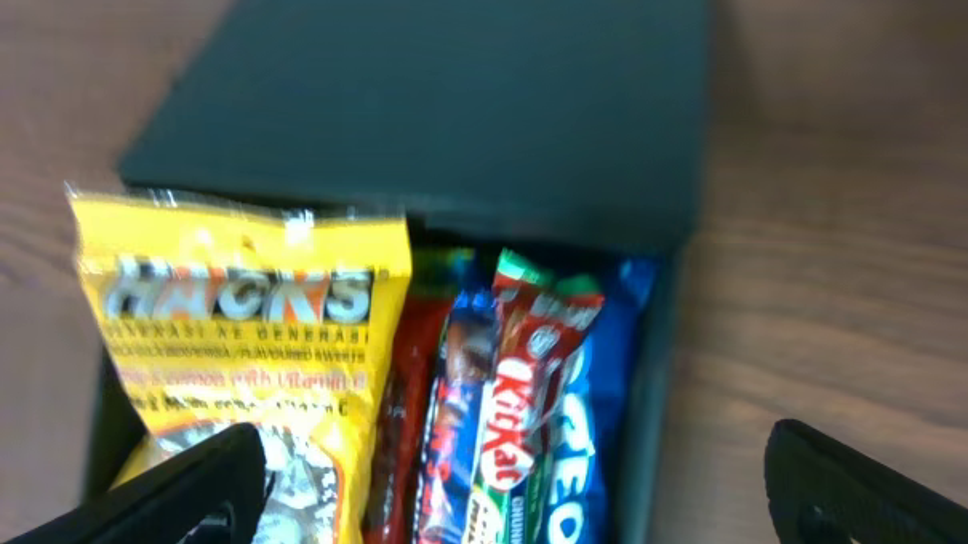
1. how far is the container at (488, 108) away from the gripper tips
0.122 metres.
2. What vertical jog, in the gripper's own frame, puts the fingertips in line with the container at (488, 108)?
Up: 0.049 metres.
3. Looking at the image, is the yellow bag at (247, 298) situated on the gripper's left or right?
Left.
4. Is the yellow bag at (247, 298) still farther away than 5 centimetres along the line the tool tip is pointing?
Yep.
